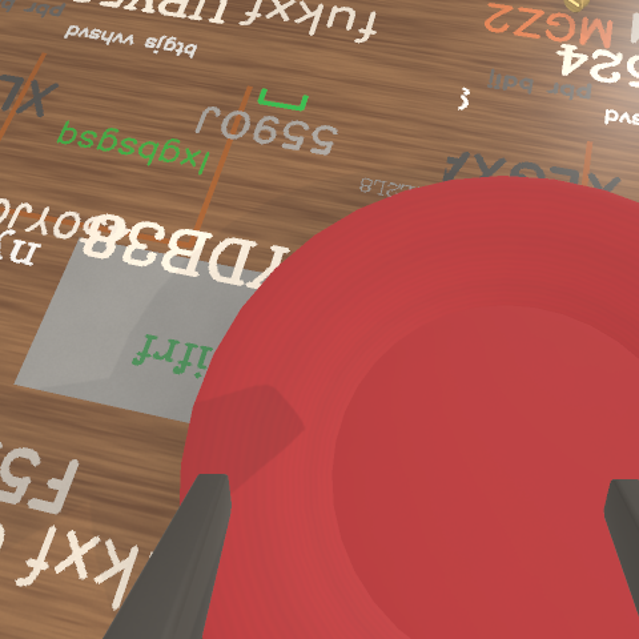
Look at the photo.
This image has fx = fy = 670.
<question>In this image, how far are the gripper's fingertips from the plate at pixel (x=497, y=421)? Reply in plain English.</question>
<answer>The separation between the fingertips and the plate at pixel (x=497, y=421) measures 6.2 cm.</answer>
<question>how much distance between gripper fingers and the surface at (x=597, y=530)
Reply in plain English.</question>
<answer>The surface at (x=597, y=530) sits 7.1 cm from the gripper's fingertips.</answer>
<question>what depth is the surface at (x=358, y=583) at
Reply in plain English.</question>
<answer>Seen from the camera, the surface at (x=358, y=583) lies at a depth of 18.0 cm.</answer>
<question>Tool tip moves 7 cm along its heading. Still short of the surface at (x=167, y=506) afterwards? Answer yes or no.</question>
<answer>no</answer>
